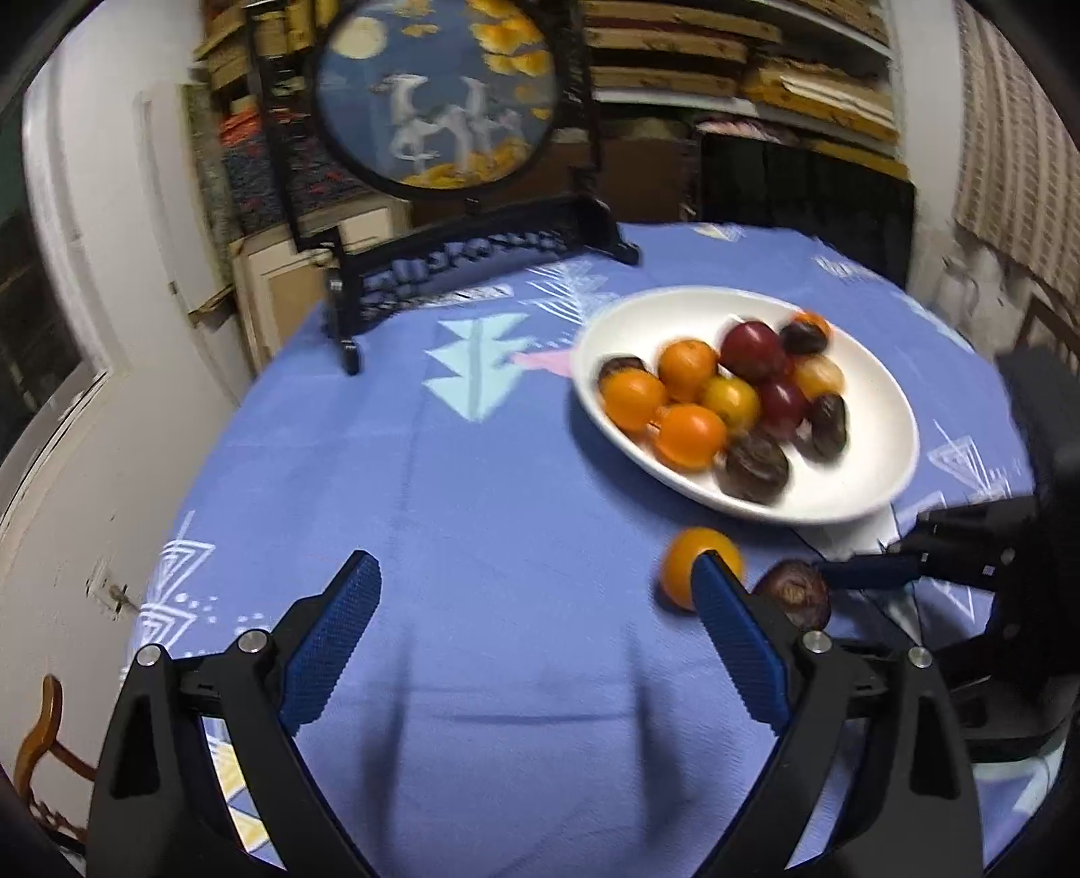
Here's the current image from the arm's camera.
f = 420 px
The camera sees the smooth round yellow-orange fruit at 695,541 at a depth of 16cm.
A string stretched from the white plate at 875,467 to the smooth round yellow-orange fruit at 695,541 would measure 16cm.
